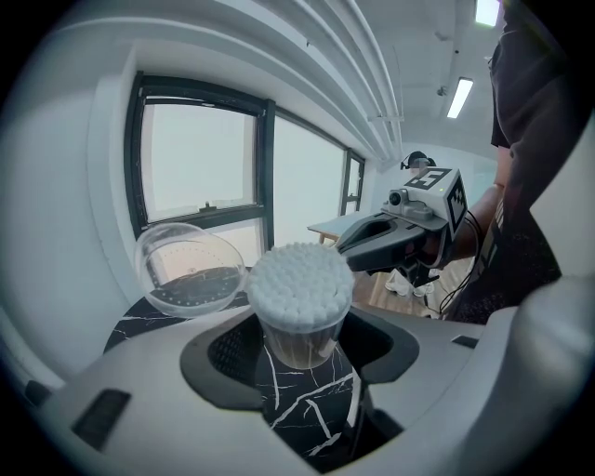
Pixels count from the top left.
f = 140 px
how far away is the spot at (345, 156) from the camera in this shot
Answer: 203.9 cm
how far away is the spot at (276, 284) from the camera in this shot
Answer: 6.0 cm
how far away is the spot at (189, 134) from the camera in this shot
Answer: 59.0 cm
how far away is the spot at (184, 145) from the camera in this shot
Answer: 59.8 cm
